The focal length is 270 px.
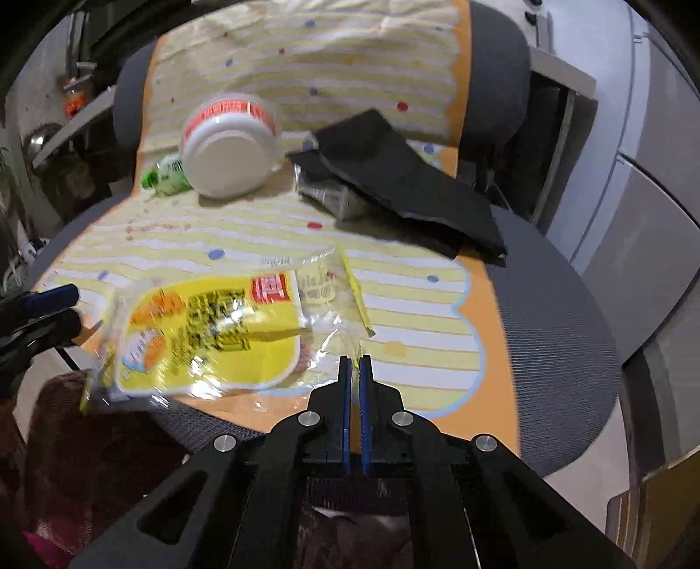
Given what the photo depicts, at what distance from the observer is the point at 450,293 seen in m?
0.19

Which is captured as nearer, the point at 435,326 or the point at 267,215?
the point at 435,326

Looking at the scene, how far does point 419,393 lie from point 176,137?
1.727ft

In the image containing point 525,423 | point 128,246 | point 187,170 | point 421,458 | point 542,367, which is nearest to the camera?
point 421,458

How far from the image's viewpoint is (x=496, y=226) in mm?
235

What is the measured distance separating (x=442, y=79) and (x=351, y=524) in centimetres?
45.4

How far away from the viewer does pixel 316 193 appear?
270 millimetres

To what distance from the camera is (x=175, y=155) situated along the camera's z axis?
1.025ft

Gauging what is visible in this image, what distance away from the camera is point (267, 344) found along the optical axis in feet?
0.48

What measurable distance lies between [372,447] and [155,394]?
0.13m

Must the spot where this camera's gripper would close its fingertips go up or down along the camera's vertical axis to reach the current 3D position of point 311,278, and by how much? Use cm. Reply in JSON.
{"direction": "up", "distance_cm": 5.1}

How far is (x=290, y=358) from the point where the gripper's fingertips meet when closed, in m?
0.04

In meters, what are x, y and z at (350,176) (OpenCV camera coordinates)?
(-0.002, -0.103, 0.212)

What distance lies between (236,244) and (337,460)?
20.9 centimetres

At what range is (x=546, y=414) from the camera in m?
0.12

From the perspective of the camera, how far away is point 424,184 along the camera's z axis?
270 millimetres

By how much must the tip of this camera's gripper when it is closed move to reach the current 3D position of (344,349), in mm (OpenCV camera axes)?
(-6, -7, 27)

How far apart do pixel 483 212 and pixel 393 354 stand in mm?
195

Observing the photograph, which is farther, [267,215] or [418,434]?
[267,215]

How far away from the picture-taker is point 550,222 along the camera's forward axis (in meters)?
0.50

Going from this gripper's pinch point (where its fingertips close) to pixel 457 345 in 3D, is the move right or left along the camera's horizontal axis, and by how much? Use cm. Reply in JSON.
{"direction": "right", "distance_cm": 6.4}

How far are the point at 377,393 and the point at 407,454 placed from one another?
0.03 meters

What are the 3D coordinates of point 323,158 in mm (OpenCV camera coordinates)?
(-25, -119, 206)

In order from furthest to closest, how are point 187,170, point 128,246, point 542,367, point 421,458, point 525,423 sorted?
1. point 187,170
2. point 128,246
3. point 542,367
4. point 525,423
5. point 421,458

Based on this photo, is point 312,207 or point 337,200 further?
point 312,207

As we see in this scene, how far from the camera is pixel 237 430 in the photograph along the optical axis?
0.12 metres

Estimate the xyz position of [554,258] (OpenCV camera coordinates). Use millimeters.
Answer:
(218, -44, 230)
